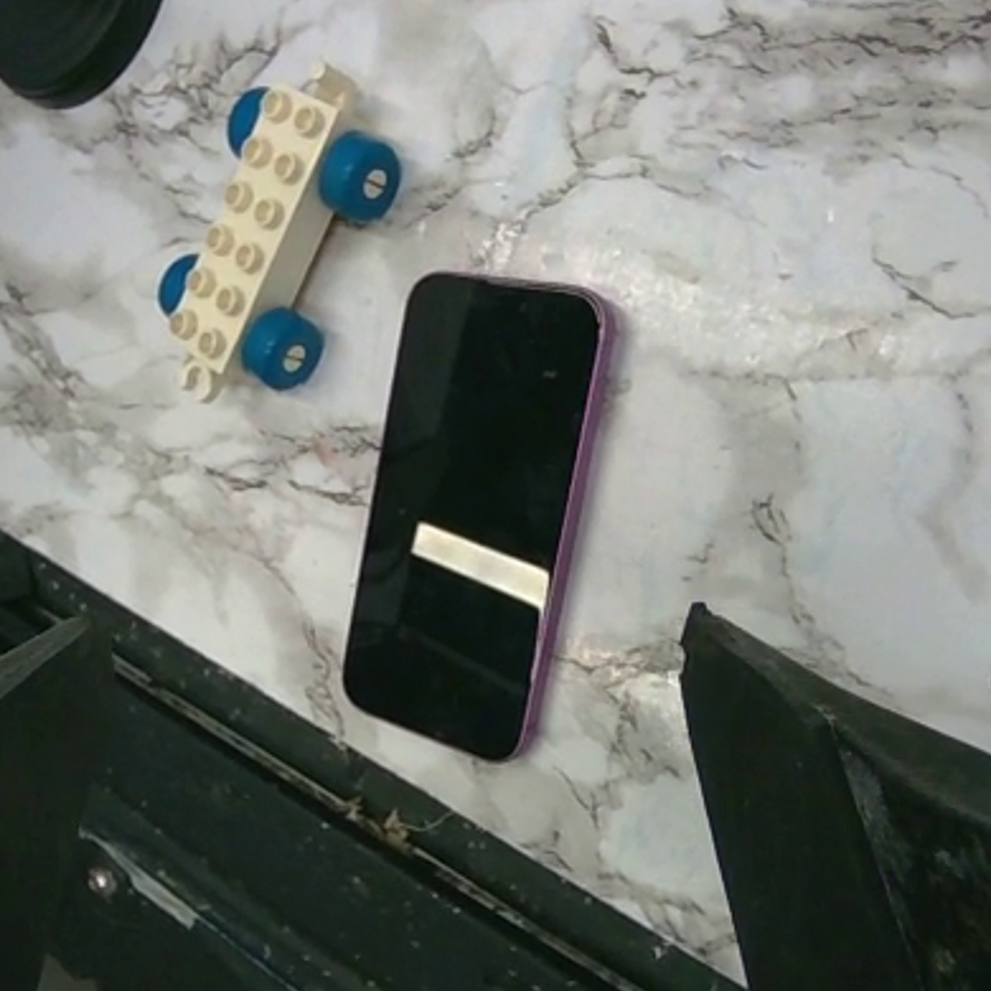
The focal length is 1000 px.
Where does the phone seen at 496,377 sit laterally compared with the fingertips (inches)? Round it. Right by 1 in.
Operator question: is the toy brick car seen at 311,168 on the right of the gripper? No.
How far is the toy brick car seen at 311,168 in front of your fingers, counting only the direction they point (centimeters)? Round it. 21 cm.
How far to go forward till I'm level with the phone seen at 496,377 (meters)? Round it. 0.15 m.
